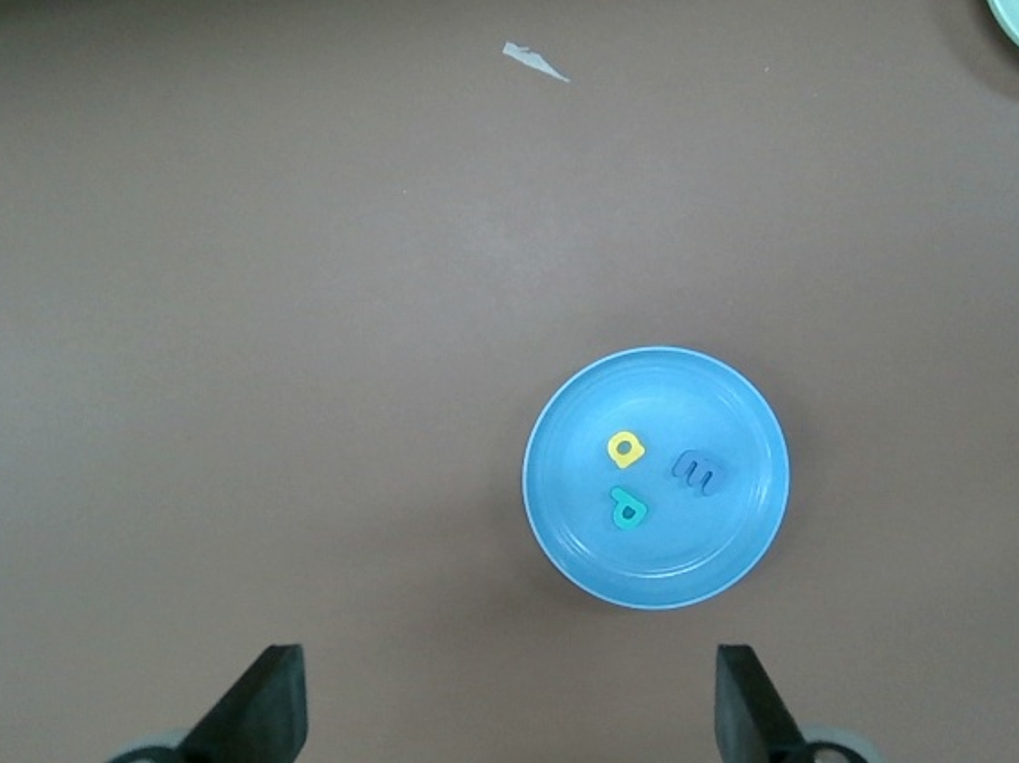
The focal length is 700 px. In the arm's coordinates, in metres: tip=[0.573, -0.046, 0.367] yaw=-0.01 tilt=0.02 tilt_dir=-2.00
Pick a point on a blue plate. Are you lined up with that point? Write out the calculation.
Blue plate: pixel (652, 528)
Where the gripper would land: (546, 431)
Gap right in the image ≈ 0.080 m
Gap up in the image ≈ -0.078 m
Image right, in the arm's axes = (cos(yaw), sin(yaw)) = (cos(-0.01), sin(-0.01)) = (1.000, -0.010)
Image up, in the arm's axes = (-sin(yaw), cos(yaw)) = (0.010, 1.000)
Move = gap right × image right + gap up × image up = 0.080 × (1.000, -0.010) + (-0.078) × (0.010, 1.000) = (0.079, -0.079) m
Goal = tip + move = (0.573, -0.046) + (0.079, -0.079) = (0.652, -0.125) m
Distance to move = √(0.079² + (-0.079)²) = 0.112 m
Lined up (within 0.02 m)? 0.112 ≥ 0.02, so no
